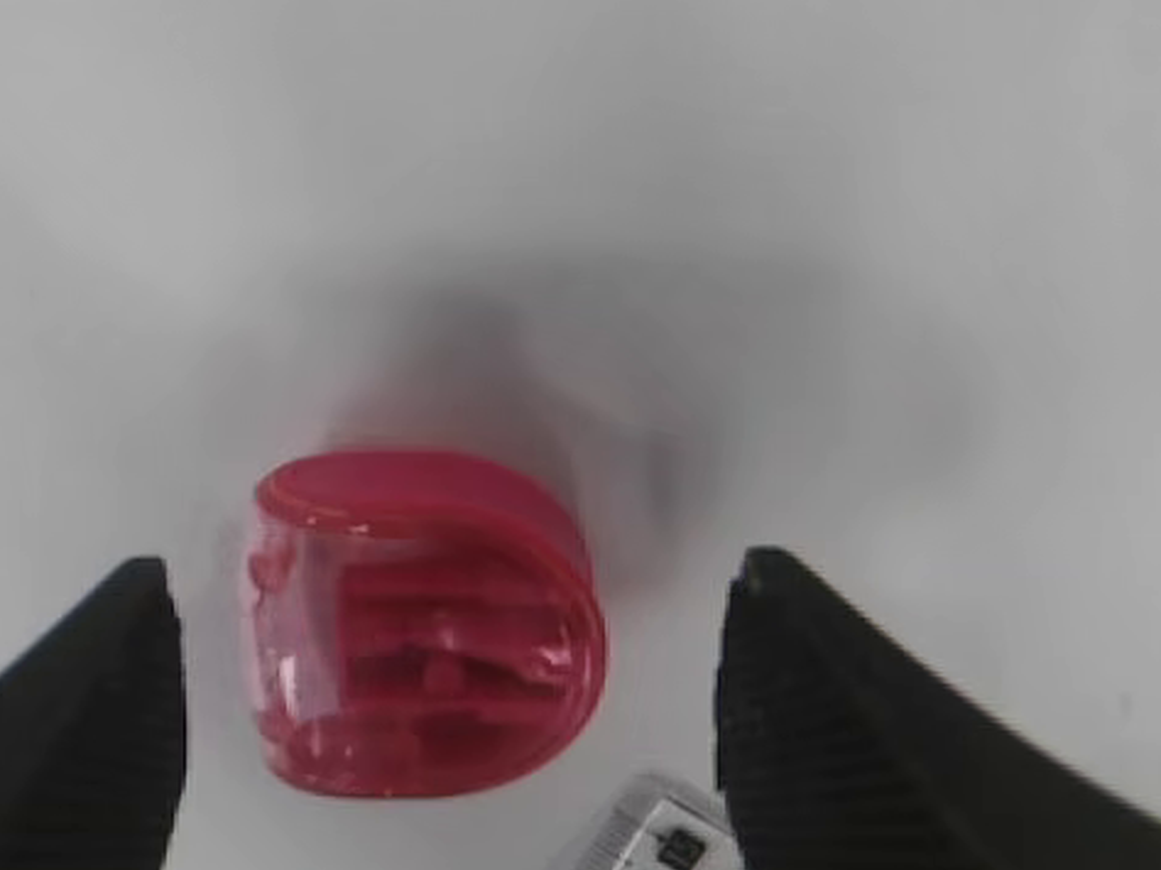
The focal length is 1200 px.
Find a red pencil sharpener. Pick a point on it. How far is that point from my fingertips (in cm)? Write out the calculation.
Where the fingertips would meet: pixel (446, 587), depth ≈ 12.1 cm
Red pencil sharpener: pixel (417, 589), depth ≈ 12.9 cm
Ahead = object depth - fingertip depth = 12.9 - 12.1 = 0.8 cm
Right of the fingertips ≈ -0.3 cm
Down from the fingertips ≈ 0.2 cm
Total distance = √(ahead² + right² + down²) = √(0.8² + (-0.3)² + 0.2²) = 0.9 cm
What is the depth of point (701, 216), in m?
0.135
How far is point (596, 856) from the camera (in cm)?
15.6
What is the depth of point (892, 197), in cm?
13.4
